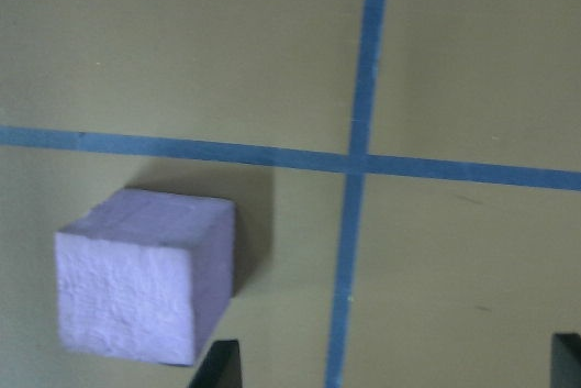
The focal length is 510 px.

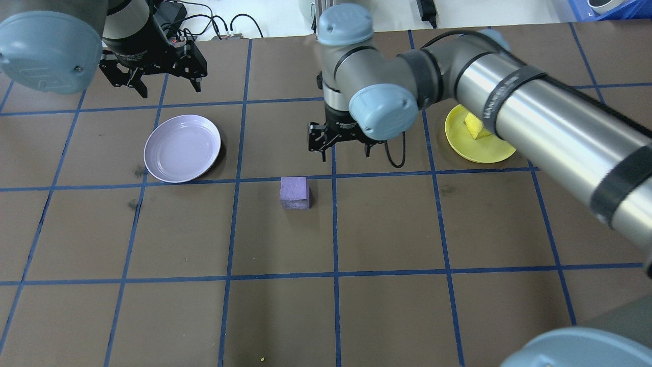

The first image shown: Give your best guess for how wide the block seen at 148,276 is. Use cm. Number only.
8.5

